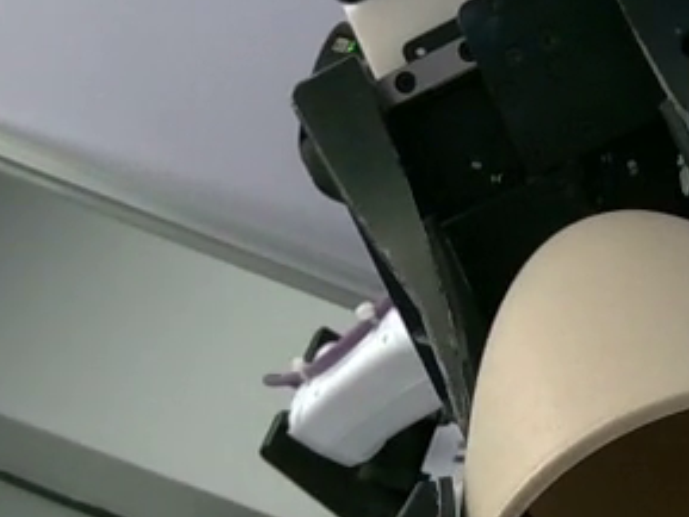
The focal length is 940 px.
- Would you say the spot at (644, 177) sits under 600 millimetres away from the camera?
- yes
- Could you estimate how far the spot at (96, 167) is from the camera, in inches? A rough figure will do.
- 37 inches
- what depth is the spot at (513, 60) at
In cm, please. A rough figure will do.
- 25 centimetres
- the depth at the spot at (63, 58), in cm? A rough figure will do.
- 85 centimetres
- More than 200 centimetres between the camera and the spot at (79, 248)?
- yes
